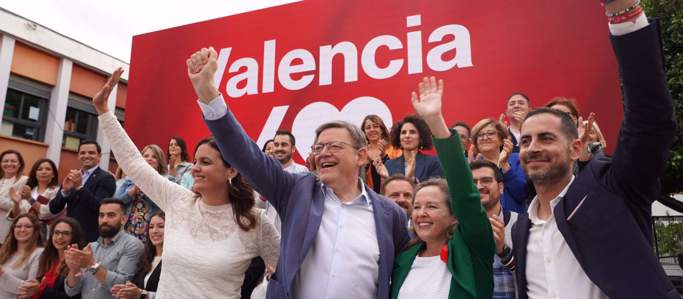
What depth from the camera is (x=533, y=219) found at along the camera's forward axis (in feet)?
7.11

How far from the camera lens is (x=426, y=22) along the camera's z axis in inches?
307

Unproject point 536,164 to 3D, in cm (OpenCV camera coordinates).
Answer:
(88, 7, 207)

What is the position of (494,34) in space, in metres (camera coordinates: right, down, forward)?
(2.43, -1.83, 7.31)

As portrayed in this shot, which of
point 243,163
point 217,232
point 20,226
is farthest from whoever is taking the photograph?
point 20,226

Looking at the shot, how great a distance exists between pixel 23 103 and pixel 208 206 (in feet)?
38.3

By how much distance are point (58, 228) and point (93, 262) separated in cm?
185

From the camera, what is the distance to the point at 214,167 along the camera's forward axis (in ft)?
9.18

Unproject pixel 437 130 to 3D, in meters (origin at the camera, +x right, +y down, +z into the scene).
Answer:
(0.46, -0.09, 2.20)

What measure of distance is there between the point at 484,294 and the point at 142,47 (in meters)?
10.4

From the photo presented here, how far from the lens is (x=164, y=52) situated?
10312 millimetres

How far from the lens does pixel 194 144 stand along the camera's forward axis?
9.33m

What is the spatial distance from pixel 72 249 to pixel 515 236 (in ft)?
9.74

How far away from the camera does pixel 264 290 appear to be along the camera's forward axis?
3309 mm

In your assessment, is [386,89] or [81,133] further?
[81,133]

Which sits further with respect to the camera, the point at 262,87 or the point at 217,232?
the point at 262,87

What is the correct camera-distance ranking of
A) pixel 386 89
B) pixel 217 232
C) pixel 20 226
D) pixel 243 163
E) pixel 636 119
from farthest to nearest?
1. pixel 386 89
2. pixel 20 226
3. pixel 217 232
4. pixel 243 163
5. pixel 636 119

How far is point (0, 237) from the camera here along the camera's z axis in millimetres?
5719

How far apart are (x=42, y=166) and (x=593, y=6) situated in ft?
26.3

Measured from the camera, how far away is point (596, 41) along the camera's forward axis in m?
6.62

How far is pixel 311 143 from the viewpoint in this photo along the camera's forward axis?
8.20 metres

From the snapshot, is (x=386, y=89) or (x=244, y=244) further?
(x=386, y=89)

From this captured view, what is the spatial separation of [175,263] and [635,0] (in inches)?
97.8
